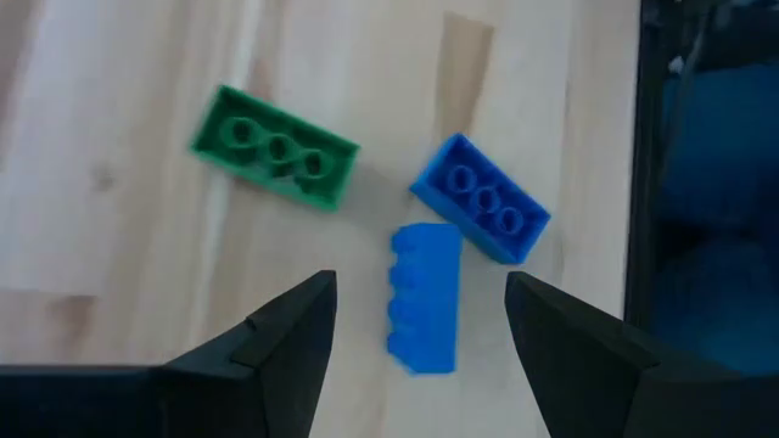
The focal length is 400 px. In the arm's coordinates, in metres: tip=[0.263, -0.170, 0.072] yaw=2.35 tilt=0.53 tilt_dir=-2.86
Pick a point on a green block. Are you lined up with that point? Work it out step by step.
Green block: pixel (276, 146)
Where the gripper would land: (364, 281)
Gap right in the image ≈ -0.043 m
Gap up in the image ≈ 0.058 m
Image right, in the arm's axes = (cos(yaw), sin(yaw)) = (cos(2.35), sin(2.35)) = (-0.703, 0.711)
Image up, in the arm's axes = (-sin(yaw), cos(yaw)) = (-0.711, -0.703)
Move = gap right × image right + gap up × image up = -0.043 × (-0.703, 0.711) + 0.058 × (-0.711, -0.703) = (-0.011, -0.071) m
Target = tip + move = (0.263, -0.170) + (-0.011, -0.071) = (0.252, -0.241) m
Length of the move = √((-0.011)² + (-0.071)²) = 0.072 m
Lined up (within 0.02 m)? 0.072 ≥ 0.02, so no
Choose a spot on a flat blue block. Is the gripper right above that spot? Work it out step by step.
Flat blue block: pixel (481, 197)
Where the gripper would land: (364, 281)
Gap right in the image ≈ 0.056 m
Gap up in the image ≈ 0.042 m
Image right, in the arm's axes = (cos(yaw), sin(yaw)) = (cos(2.35), sin(2.35)) = (-0.703, 0.711)
Image up, in the arm's axes = (-sin(yaw), cos(yaw)) = (-0.711, -0.703)
Move = gap right × image right + gap up × image up = 0.056 × (-0.703, 0.711) + 0.042 × (-0.711, -0.703) = (-0.069, 0.010) m
Target = tip + move = (0.263, -0.170) + (-0.069, 0.010) = (0.194, -0.160) m
Length of the move = √((-0.069)² + 0.010²) = 0.070 m
Lined up (within 0.02 m)? 0.070 ≥ 0.02, so no
